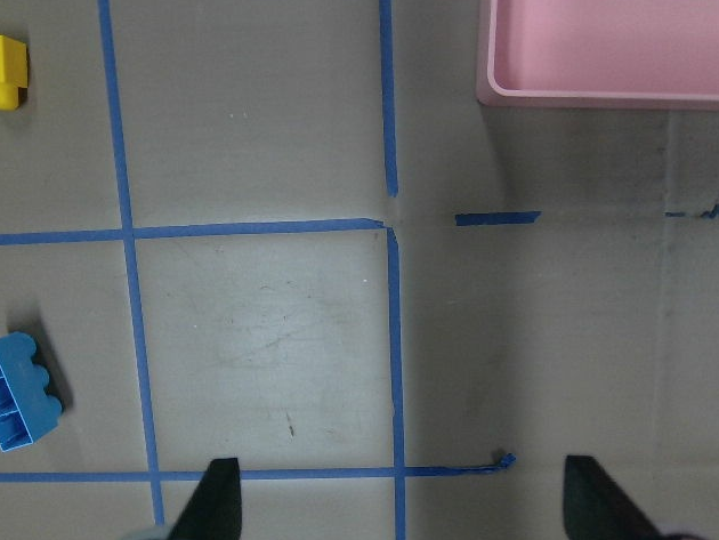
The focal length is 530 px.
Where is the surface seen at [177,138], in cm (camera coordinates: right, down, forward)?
(-16.2, -11.7, 47.1)

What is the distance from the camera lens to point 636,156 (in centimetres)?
45.2

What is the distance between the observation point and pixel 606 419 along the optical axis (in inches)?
19.33

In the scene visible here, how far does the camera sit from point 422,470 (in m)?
0.508

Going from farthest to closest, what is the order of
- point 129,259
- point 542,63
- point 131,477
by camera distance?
point 131,477, point 129,259, point 542,63

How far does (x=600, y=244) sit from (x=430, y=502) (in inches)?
11.50

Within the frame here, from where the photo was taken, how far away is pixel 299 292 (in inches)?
19.19

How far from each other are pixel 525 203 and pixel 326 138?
7.24 inches

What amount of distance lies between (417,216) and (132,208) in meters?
0.258

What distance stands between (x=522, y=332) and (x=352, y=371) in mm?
161

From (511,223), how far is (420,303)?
0.108 metres

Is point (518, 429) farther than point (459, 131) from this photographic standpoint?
Yes

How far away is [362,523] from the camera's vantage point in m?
0.521

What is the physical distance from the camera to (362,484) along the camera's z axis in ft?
1.688

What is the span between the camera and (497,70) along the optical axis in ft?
1.462

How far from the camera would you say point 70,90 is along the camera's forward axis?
1.539 feet

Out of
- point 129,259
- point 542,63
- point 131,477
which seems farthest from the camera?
point 131,477

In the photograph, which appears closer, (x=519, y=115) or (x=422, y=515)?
(x=519, y=115)

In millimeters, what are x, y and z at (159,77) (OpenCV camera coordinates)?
(-175, -169, 463)

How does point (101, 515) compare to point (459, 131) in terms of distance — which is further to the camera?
point (101, 515)

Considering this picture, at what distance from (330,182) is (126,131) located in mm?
188

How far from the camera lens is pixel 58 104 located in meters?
0.472

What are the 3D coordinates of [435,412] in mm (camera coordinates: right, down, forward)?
(72, 135, 498)
